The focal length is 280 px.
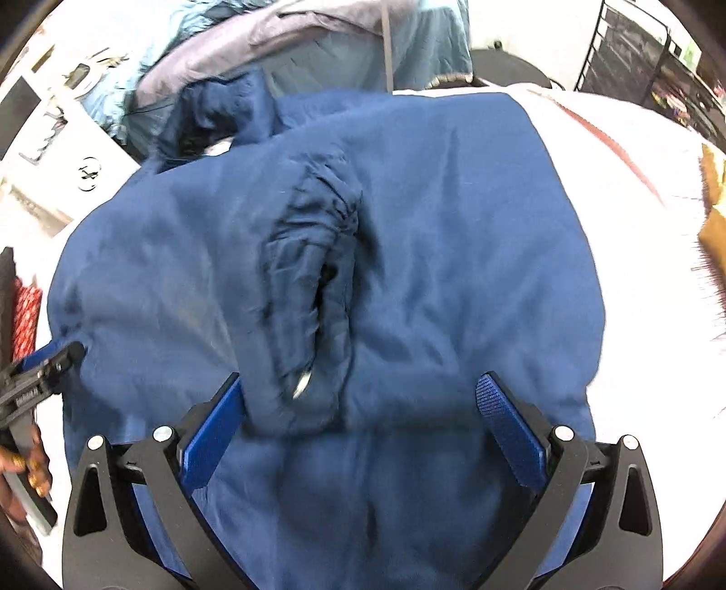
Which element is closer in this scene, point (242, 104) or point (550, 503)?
point (550, 503)

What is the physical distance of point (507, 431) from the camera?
0.268 ft

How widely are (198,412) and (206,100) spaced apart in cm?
34.2

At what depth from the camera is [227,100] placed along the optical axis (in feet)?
0.755

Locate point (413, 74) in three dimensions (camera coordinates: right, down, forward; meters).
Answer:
(0.139, -0.588, 0.561)

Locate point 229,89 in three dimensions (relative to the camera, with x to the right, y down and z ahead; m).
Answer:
(-0.148, -0.236, 0.227)

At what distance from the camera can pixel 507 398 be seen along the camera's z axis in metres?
0.087

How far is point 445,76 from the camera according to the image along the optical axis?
0.594 meters

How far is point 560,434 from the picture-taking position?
2.46 inches

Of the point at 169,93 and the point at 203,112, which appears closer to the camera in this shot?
the point at 203,112

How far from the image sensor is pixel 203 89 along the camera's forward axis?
227 mm

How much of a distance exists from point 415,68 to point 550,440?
808 millimetres

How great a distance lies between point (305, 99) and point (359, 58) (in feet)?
1.512

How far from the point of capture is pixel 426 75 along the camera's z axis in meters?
0.571

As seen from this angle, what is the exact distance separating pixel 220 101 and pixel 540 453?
1.269 ft

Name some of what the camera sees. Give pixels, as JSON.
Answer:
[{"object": "gathered sleeve cuff", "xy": [313, 272]}]

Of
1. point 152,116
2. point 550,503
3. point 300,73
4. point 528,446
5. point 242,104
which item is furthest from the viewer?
point 152,116

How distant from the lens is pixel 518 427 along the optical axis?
0.074 meters
